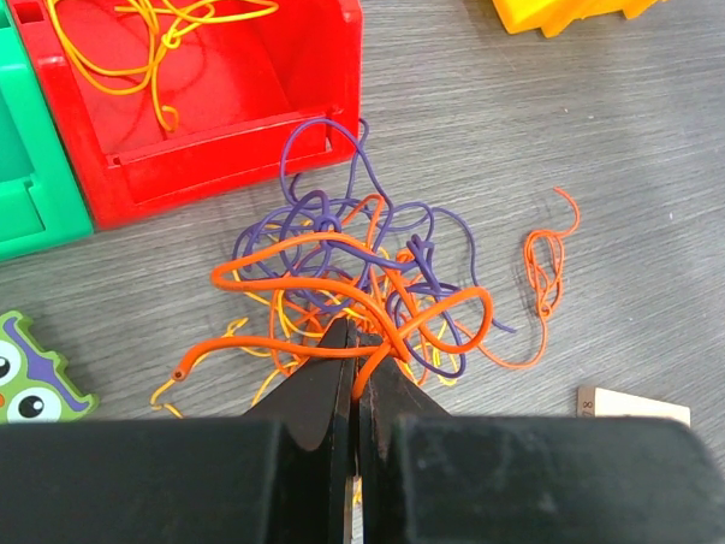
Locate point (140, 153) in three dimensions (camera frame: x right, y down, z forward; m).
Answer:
(-0.085, -0.045, 0.199)

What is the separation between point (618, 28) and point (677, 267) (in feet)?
0.61

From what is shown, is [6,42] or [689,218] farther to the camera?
[689,218]

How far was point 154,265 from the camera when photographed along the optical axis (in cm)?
23.6

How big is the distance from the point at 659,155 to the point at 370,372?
36.1 centimetres

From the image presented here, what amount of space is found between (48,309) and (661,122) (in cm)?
41.4

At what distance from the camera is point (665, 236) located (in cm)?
35.9

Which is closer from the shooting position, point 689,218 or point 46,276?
point 46,276

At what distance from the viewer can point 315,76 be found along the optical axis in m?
0.24

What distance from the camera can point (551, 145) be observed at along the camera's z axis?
1.116 ft

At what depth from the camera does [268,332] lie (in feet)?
0.80

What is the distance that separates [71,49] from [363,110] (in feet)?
0.48

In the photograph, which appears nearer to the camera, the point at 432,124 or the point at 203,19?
the point at 203,19

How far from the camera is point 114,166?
0.630ft

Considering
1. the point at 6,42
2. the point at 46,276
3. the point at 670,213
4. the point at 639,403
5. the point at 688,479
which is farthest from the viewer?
the point at 670,213

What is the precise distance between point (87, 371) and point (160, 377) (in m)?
0.03

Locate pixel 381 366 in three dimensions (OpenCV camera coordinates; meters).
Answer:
(0.004, 0.020, 0.110)

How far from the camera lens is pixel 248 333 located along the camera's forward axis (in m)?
0.24

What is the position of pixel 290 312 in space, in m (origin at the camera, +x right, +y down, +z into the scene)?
(-0.034, 0.019, 0.249)

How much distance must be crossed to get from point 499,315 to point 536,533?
275 mm

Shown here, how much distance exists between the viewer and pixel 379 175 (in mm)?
288

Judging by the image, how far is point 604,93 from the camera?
0.37 m

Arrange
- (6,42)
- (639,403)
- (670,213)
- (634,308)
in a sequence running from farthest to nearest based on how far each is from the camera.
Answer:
1. (670,213)
2. (634,308)
3. (639,403)
4. (6,42)
